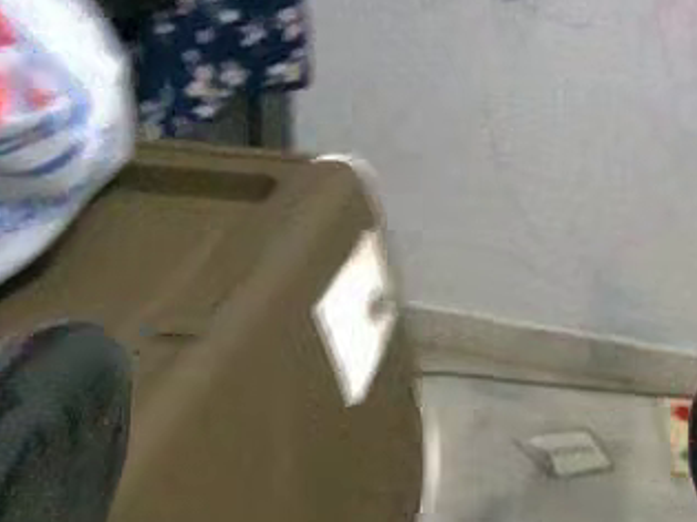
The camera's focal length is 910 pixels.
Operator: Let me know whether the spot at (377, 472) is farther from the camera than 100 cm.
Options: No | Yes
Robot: No
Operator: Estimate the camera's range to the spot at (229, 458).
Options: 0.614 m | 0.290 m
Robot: 0.290 m
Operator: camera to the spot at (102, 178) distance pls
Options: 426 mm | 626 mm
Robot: 426 mm
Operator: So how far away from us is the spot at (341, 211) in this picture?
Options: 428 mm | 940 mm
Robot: 428 mm
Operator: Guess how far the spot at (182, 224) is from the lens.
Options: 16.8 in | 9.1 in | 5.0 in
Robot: 16.8 in
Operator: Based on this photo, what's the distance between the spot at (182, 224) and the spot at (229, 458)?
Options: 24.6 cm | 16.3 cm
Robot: 16.3 cm
